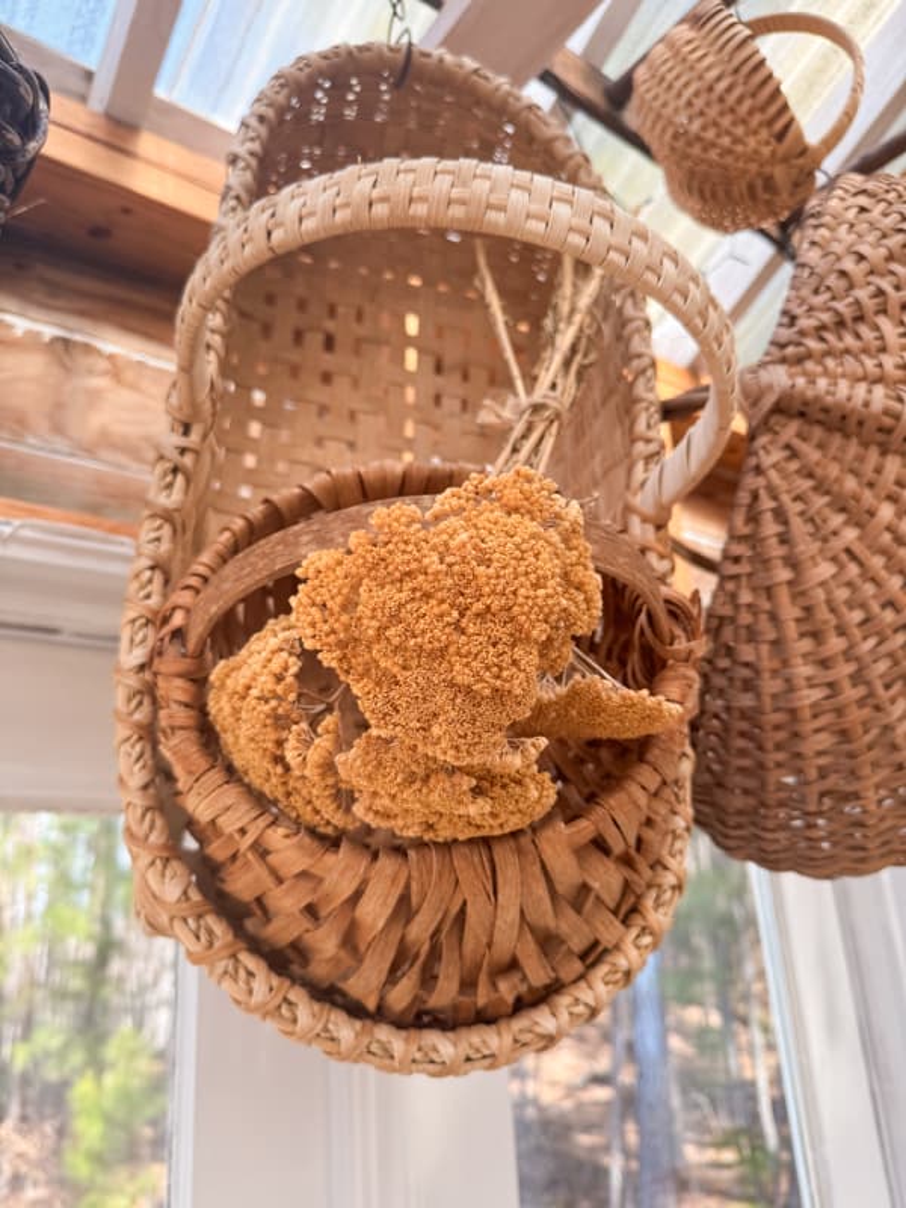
Determine the physical width of the dried flower cluster at [432, 668].
0.138m
In the real world, how wide is the woven handle grip at [486, 218]?
0.194m
What's the distance from my viewpoint to the woven handle grip at [486, 218]?
0.503m
